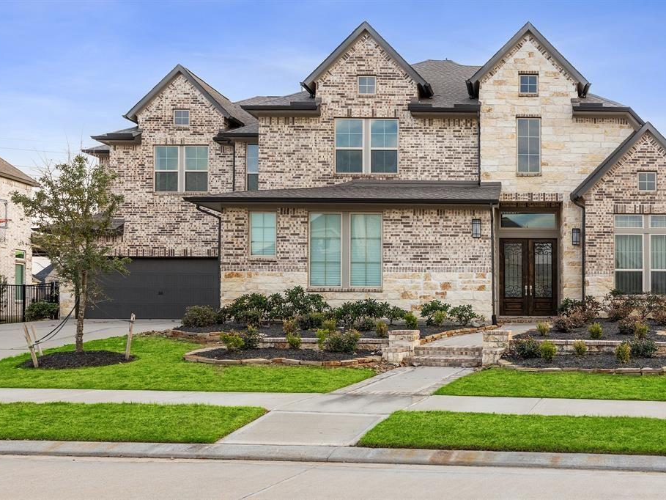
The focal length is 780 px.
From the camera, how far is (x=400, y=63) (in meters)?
24.6

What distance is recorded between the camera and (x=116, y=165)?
94.5ft

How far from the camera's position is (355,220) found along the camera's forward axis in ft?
75.8

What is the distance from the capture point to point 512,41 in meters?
24.1

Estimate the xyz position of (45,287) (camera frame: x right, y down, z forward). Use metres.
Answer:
(-11.27, 1.48, 30.81)

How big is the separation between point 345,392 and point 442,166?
13.3 metres

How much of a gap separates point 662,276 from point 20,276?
30.1 meters

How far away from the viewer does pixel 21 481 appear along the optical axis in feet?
25.5

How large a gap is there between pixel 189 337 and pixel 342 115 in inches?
355

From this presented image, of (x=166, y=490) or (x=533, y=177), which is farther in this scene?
(x=533, y=177)

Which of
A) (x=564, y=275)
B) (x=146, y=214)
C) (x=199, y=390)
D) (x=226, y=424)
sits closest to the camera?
(x=226, y=424)

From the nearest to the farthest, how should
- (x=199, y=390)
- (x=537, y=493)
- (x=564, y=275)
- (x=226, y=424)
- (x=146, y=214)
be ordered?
(x=537, y=493)
(x=226, y=424)
(x=199, y=390)
(x=564, y=275)
(x=146, y=214)

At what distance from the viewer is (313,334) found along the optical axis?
1876 centimetres

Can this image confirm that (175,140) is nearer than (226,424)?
No

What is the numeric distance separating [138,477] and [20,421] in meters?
3.22

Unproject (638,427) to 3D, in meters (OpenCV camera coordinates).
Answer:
(3.67, 2.12, 9.35)

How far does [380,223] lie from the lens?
23.0 meters

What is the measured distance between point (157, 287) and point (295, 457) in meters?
21.0

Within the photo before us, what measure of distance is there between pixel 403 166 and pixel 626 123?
279 inches

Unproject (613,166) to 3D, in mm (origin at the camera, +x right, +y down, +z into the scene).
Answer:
(8249, -2466, 22897)

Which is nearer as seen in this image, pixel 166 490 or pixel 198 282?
pixel 166 490

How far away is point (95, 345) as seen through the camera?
18938mm

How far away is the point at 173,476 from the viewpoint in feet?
25.9
